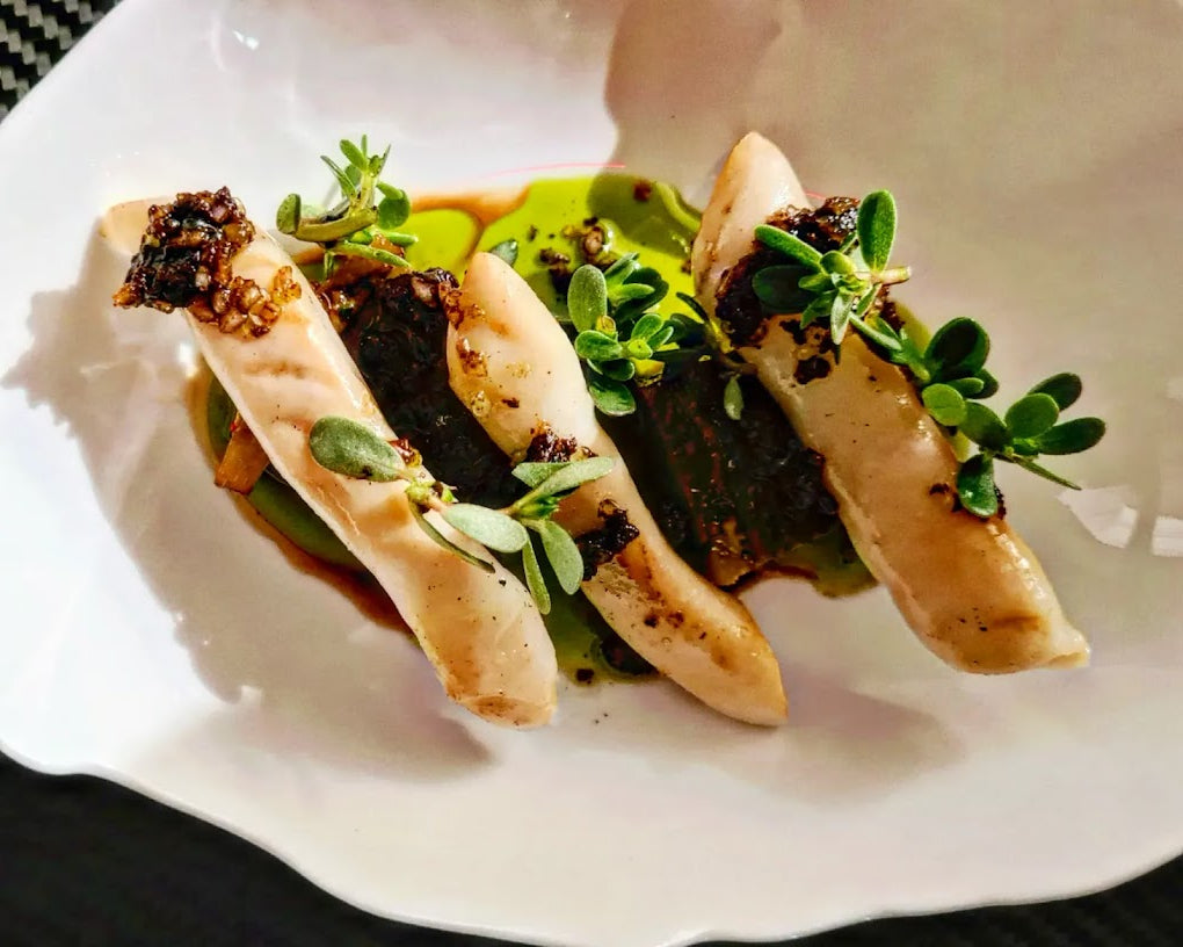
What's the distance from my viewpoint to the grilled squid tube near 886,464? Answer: 7.0 in
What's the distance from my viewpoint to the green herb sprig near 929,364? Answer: 7.1 in
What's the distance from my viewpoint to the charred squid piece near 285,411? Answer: 6.8 in
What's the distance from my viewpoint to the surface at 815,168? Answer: 8.3 in
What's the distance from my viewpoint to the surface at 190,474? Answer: 7.6 in
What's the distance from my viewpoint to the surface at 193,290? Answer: 6.8 in
